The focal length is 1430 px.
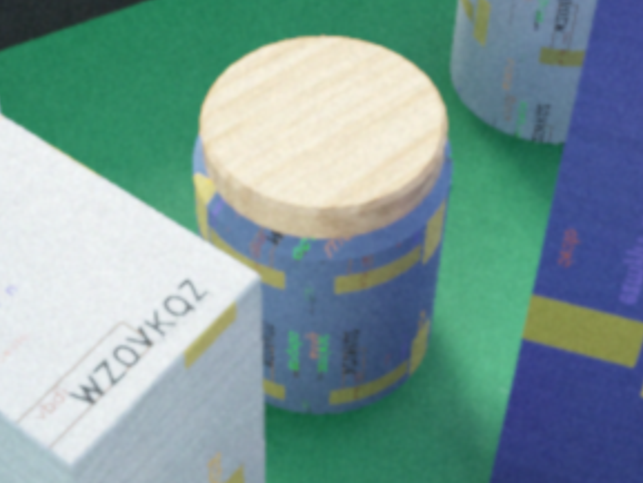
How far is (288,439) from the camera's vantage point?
52.5 centimetres

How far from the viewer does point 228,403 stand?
0.384m

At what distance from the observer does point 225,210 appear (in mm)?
463

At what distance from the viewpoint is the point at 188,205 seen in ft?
1.950

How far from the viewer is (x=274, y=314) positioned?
18.98 inches

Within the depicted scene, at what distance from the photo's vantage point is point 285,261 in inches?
18.01

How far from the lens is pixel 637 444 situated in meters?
0.447

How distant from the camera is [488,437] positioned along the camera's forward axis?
0.528 m

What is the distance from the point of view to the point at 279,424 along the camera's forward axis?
1.737ft
